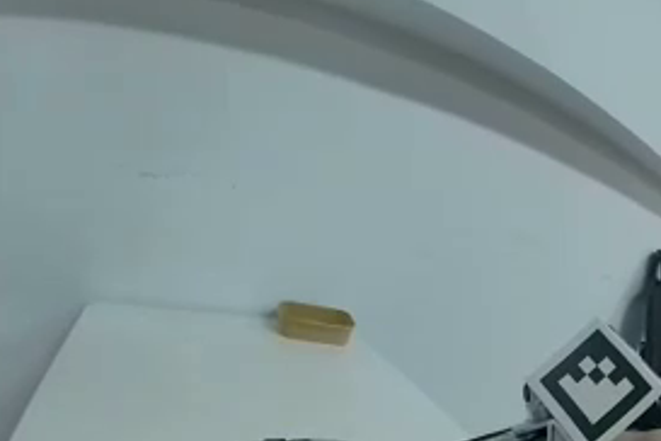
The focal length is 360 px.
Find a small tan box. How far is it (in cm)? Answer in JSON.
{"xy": [318, 325], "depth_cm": 76.2}
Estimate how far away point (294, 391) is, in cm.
57.1
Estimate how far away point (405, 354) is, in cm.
100.1
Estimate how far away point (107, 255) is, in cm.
73.6
